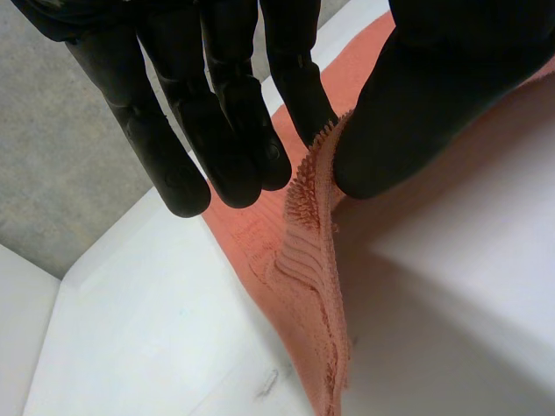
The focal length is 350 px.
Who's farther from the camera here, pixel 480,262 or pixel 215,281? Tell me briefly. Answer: Depth comparison of pixel 480,262 and pixel 215,281: the farther is pixel 215,281.
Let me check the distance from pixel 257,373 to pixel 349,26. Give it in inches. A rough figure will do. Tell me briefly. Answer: As the crow flies, pixel 257,373 to pixel 349,26 is 24 inches.
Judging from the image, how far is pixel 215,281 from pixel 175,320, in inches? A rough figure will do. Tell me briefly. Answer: The actual distance between pixel 215,281 and pixel 175,320 is close to 2 inches.
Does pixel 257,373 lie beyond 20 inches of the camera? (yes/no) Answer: No.
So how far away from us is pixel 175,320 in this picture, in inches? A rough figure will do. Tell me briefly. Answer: From where the picture was taken, pixel 175,320 is about 12 inches away.
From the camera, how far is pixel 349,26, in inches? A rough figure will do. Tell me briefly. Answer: From the lens, pixel 349,26 is about 25 inches away.
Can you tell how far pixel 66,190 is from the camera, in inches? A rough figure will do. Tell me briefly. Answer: Looking through the camera, pixel 66,190 is about 25 inches away.
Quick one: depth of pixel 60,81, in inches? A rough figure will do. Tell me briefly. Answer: The camera is separated from pixel 60,81 by 23 inches.
